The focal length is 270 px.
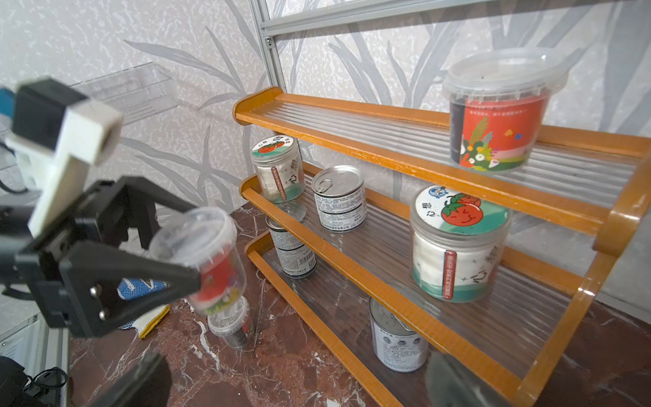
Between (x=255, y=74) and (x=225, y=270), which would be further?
(x=255, y=74)

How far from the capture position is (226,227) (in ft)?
0.699

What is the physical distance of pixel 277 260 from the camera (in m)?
0.591

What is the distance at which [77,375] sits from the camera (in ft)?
1.489

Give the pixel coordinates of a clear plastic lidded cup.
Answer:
(207,258)

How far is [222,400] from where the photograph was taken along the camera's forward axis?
0.393 metres

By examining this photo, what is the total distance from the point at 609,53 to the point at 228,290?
47.9cm

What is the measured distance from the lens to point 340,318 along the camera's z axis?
46.8 cm

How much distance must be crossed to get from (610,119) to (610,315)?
0.247 m

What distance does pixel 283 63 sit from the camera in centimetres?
77.3

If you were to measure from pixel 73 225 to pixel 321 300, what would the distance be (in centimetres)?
39.6

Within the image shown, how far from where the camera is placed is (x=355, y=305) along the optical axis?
48.2 cm

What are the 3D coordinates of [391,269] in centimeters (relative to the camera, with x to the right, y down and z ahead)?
(7.8, 7.5, 34.0)

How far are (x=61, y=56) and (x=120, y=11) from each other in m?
0.151

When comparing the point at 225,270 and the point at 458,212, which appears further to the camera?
the point at 458,212

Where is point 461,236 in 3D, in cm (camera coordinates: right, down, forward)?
(11.5, 2.7, 24.8)

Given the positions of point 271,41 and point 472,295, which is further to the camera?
point 271,41

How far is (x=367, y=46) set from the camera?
0.563 meters
